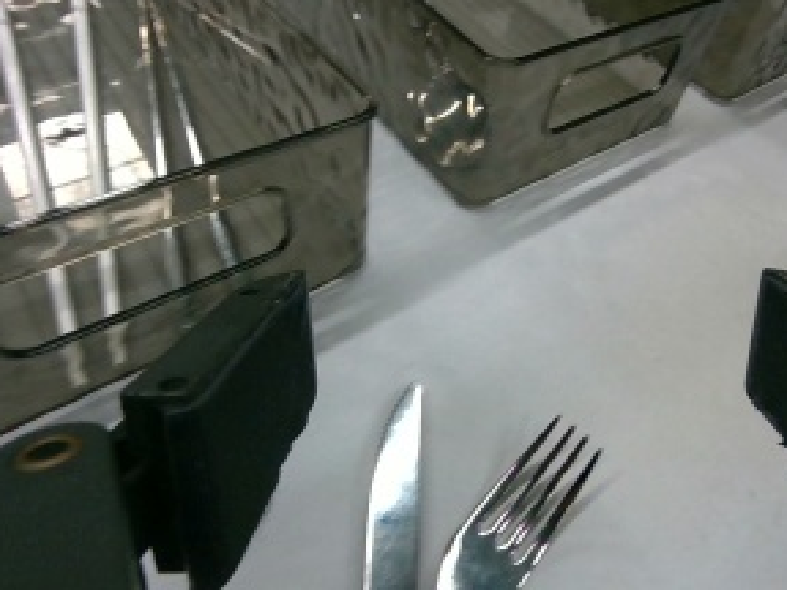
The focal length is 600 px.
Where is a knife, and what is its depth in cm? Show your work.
Position in the image: (392, 517)
Edges: (371, 486), (415, 488)
Span in the image = sqrt((415 - 371)^2 + (488 - 486)^2) = 44 px
Actual span ≈ 1.4 cm
Depth = focal length * actual span / span in the image = 600 * 1.4 / 44 = 19.1 cm
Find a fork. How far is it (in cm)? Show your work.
Position in the image: (501, 542)
Edges: (487, 496), (551, 538)
Span in the image = sqrt((551 - 487)^2 + (538 - 496)^2) = 77 px
Actual span ≈ 2.3 cm
Depth = focal length * actual span / span in the image = 600 * 2.3 / 77 = 17.9 cm
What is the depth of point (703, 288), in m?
0.26
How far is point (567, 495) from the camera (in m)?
0.19
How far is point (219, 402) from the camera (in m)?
0.07
